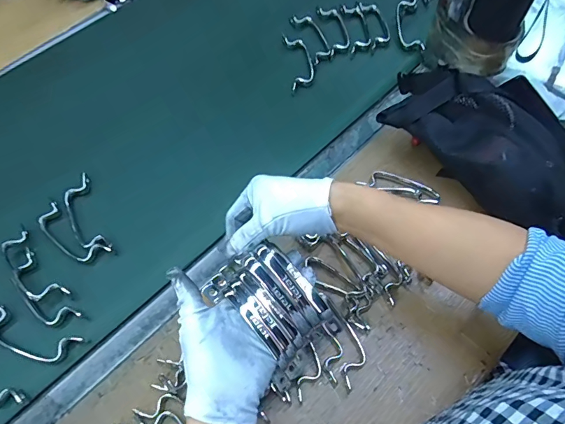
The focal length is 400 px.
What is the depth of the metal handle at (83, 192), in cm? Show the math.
Endpoints: (85, 172), (109, 247)
Actual span ≈ 10.7 cm
Apparent span = sqrt((109 - 85)^2 + (247 - 172)^2) = 79 px
Distance = focal length * actual span / apparent span = 400 * 10.7 / 79 = 54.2 cm
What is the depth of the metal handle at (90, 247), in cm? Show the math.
Endpoints: (50, 205), (112, 251)
Actual span ≈ 10.1 cm
Apparent span = sqrt((112 - 50)^2 + (251 - 205)^2) = 77 px
Distance = focal length * actual span / apparent span = 400 * 10.1 / 77 = 52.5 cm
